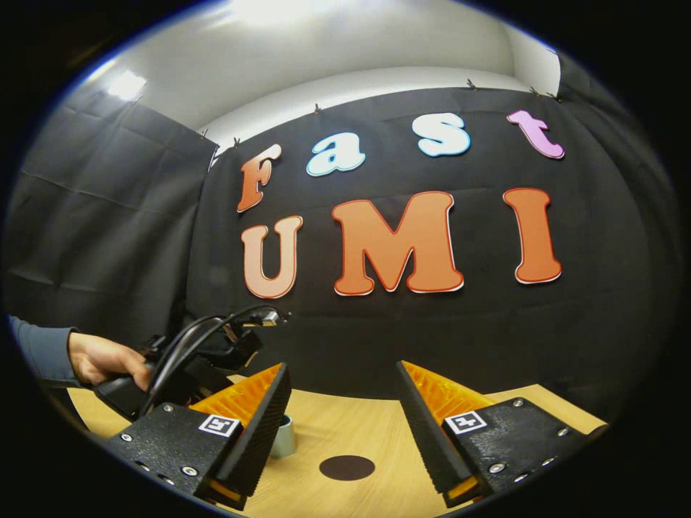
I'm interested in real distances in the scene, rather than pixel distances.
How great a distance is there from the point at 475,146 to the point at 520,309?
20.59 inches

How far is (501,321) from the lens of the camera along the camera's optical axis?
1.441 ft

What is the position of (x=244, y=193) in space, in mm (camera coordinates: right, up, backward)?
(-413, 311, -849)

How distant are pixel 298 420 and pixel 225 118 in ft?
7.401

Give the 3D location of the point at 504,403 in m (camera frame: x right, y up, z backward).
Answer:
(0.069, -0.069, -0.061)

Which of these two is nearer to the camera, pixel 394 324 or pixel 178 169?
pixel 394 324

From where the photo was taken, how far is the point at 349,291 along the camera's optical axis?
1.947 ft

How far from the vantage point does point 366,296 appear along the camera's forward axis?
57.8 centimetres

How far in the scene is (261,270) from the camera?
73.8cm

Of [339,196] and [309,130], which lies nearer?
[339,196]

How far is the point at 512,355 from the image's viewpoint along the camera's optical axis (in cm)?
41.1

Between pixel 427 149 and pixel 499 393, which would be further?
pixel 427 149

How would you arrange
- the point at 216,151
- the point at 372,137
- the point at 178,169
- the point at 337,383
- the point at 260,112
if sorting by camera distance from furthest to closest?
the point at 260,112 > the point at 216,151 > the point at 178,169 > the point at 372,137 > the point at 337,383

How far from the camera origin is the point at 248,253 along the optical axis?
773mm

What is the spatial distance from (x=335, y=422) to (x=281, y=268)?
0.524 meters

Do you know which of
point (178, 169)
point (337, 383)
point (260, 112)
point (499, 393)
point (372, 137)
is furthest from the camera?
point (260, 112)

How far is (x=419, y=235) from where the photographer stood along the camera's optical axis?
0.541 meters

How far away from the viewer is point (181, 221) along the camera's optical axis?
2.576 ft

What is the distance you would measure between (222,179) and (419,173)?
849 millimetres

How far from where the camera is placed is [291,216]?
2.355ft

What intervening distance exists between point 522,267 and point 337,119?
86.1cm

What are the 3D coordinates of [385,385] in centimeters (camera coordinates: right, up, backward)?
(11.0, -38.5, -52.5)

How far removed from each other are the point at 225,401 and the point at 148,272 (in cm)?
91.2
